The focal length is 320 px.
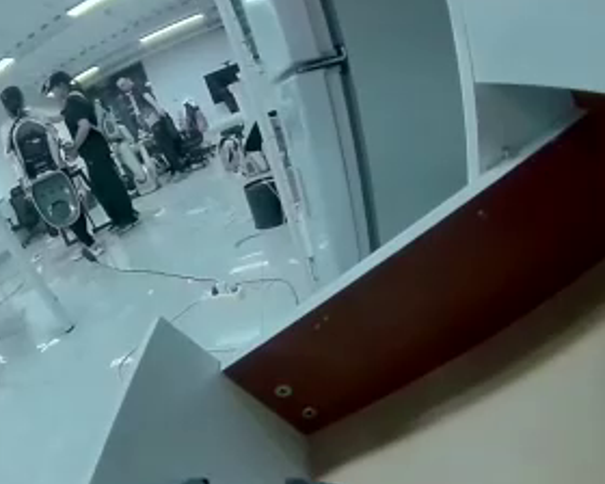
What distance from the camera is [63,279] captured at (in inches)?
82.41

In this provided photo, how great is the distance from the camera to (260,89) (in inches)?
31.87

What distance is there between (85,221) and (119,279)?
3.202 feet

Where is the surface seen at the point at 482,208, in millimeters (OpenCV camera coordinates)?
(101, -22, 181)

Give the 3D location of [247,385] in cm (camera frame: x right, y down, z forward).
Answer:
(-3.8, 10.2, 21.5)

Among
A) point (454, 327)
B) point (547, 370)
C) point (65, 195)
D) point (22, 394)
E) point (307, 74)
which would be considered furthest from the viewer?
point (65, 195)

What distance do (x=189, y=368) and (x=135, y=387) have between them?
0.151 feet

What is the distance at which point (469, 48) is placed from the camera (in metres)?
0.156

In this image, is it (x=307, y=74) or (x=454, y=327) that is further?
(x=307, y=74)

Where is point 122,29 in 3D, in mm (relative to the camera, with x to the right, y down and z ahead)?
(-2192, -2911, 3710)

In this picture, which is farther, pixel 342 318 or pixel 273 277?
pixel 273 277

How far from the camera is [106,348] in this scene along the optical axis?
3.717 feet

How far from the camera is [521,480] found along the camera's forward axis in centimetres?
12.9

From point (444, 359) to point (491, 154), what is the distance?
0.451ft

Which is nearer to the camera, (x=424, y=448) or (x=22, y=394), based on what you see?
(x=424, y=448)

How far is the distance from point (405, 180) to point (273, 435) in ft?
1.035

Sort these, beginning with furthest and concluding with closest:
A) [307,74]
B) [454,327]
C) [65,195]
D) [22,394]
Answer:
[65,195] → [22,394] → [307,74] → [454,327]

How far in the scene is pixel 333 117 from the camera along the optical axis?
0.358m

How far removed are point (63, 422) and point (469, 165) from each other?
1245 mm

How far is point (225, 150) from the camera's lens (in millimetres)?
3771

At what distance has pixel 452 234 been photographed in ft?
0.610

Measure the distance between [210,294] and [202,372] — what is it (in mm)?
1180

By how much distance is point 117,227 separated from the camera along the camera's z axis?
287.9 centimetres
